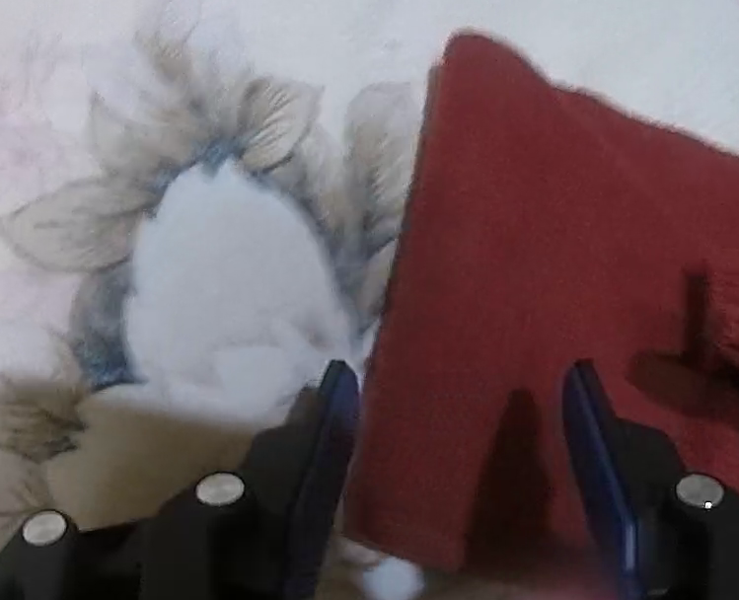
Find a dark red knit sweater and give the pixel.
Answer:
(607, 256)

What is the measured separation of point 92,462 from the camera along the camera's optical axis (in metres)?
0.119

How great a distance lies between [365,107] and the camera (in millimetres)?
187

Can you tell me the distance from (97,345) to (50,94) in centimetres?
7.2

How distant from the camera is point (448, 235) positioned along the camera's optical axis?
0.475 feet

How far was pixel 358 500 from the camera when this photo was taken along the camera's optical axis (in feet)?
0.413

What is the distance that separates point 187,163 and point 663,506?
5.39 inches

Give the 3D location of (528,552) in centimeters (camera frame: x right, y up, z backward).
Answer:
(3.4, -5.9, -12.8)

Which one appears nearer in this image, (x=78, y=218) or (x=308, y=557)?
(x=308, y=557)

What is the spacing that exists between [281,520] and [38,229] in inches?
3.93

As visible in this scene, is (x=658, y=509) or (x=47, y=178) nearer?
(x=658, y=509)

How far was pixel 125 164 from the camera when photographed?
0.483ft

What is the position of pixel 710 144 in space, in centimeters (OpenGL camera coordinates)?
(17.0, 7.6, -26.2)

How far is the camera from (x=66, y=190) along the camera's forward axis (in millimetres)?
139

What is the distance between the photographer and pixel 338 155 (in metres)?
0.176

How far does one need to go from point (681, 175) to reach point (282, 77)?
175 millimetres

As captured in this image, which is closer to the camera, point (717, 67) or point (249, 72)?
point (249, 72)

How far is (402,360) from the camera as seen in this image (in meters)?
0.132
